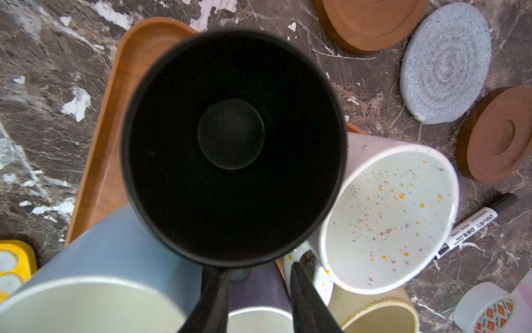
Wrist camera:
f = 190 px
> Suppose the tape roll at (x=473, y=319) gets flicked horizontally so it crosses the whole picture before leaving. Does it go right or left?
left
> If every pixel's y is replaced by the image height minus y, which side of the tape roll does the black cup at (x=233, y=135) land on, left or right?
left
> Advising a photographer using on-camera flash on two matching objects: which risks being underexposed, the black cup at (x=233, y=135) or the tape roll?
the tape roll
> Which word wrongly describes where the black cup at (x=233, y=135) is relative to the speckled white cup at (x=383, y=231), left or right?
right
